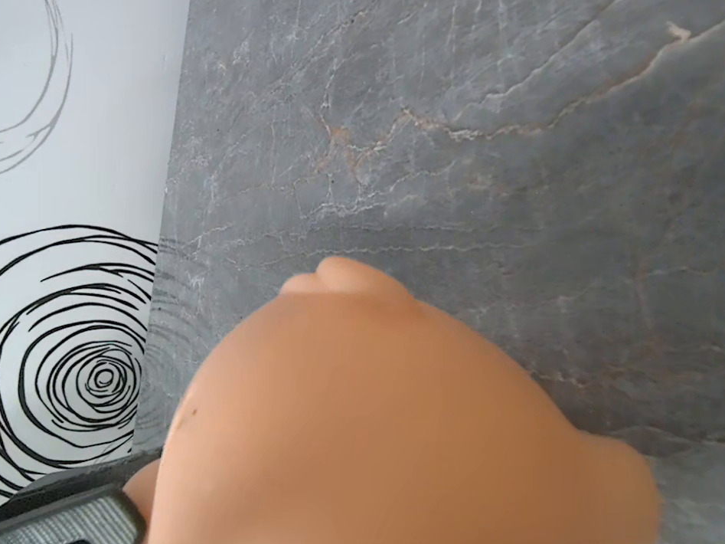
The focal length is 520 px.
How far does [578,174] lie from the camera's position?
0.17m

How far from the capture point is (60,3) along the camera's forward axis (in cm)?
46.3

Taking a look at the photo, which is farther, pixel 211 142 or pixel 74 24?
pixel 74 24

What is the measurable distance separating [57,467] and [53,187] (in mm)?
275

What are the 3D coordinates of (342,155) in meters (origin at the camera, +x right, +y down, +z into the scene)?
(-0.011, -0.052, 0.262)

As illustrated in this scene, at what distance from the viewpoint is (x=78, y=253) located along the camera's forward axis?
0.50 m

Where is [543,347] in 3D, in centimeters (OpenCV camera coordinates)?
(5.6, 2.3, 16.6)

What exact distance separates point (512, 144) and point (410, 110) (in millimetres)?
57

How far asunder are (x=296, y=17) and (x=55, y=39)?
28.7cm

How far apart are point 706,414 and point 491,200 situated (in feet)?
0.29

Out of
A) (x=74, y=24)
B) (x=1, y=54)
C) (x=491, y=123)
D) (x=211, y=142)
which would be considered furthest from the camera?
(x=74, y=24)

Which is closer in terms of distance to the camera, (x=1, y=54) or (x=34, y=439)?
(x=1, y=54)

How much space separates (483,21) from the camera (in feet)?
0.67

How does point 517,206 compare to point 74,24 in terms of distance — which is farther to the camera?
point 74,24

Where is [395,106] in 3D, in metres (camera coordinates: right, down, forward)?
(0.013, -0.066, 0.236)

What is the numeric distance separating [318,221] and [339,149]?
0.04m

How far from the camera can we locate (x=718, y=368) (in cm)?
13.1

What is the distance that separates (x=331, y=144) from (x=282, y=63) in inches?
3.17

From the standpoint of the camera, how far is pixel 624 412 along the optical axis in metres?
0.14

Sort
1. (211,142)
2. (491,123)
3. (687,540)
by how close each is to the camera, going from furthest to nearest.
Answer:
(211,142) > (491,123) > (687,540)

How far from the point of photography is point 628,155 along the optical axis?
0.16 meters

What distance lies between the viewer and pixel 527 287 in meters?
0.17

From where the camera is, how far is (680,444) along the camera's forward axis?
0.439 ft
